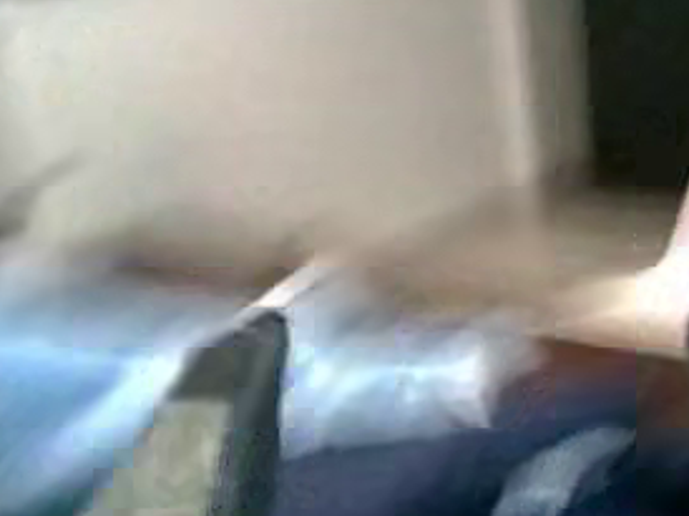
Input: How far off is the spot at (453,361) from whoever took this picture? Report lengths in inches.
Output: approximately 18.5 in
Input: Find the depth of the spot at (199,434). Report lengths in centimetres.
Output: approximately 8.4 cm
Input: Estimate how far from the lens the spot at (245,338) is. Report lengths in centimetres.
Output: approximately 9.6 cm
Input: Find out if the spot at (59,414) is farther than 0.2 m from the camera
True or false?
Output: true
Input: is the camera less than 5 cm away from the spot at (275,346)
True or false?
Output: false
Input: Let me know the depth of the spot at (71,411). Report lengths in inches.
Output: approximately 14.9 in
